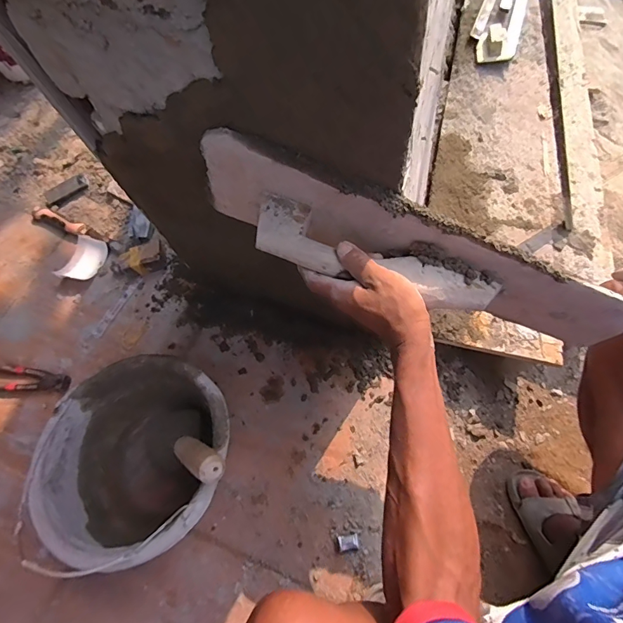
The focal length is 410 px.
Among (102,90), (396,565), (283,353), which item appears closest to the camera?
(396,565)

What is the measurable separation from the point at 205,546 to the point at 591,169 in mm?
1030

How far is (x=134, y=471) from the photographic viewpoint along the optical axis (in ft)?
2.254

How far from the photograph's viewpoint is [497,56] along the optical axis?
3.148ft

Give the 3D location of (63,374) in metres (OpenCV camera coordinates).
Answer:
(-0.435, 0.107, 0.769)

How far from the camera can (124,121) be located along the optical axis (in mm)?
429

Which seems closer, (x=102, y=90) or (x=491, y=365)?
(x=102, y=90)

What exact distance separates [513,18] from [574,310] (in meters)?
1.035

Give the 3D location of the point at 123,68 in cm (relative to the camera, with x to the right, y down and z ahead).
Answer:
(-16.9, -22.3, 36.5)

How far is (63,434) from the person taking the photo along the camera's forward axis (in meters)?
0.594

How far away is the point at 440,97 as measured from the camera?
3.099 feet

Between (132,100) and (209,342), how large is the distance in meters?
0.452

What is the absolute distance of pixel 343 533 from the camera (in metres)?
0.638

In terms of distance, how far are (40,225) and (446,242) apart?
86.5 centimetres

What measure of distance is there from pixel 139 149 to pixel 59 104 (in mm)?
94

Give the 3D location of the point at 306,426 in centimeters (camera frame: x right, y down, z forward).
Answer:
(-0.5, 18.5, 70.0)

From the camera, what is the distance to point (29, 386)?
0.762m

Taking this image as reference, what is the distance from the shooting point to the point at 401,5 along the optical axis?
0.220 m

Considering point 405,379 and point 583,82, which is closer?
point 405,379

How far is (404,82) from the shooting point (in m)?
0.262

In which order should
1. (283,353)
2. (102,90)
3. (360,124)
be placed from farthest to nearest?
(283,353)
(102,90)
(360,124)

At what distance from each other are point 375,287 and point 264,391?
409 mm

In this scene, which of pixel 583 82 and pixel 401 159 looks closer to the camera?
pixel 401 159
